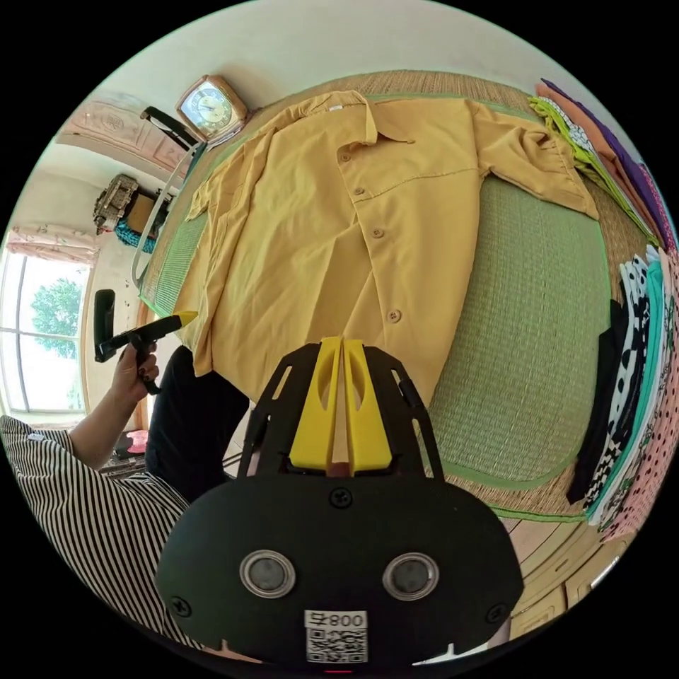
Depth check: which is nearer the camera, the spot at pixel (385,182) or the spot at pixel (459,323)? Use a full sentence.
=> Between the spot at pixel (385,182) and the spot at pixel (459,323), the one closer to the camera is the spot at pixel (459,323).
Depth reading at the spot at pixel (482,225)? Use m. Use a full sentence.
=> Measured from the camera, the spot at pixel (482,225) is 0.153 m away.
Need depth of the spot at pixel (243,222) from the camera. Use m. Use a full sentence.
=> The camera is separated from the spot at pixel (243,222) by 0.297 m.
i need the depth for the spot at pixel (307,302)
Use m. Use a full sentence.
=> The z-distance from the camera to the spot at pixel (307,302) is 0.224 m.
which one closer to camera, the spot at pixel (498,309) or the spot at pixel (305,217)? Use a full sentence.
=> Looking at the spot at pixel (498,309) and the spot at pixel (305,217), the camera sits closer to the spot at pixel (498,309).
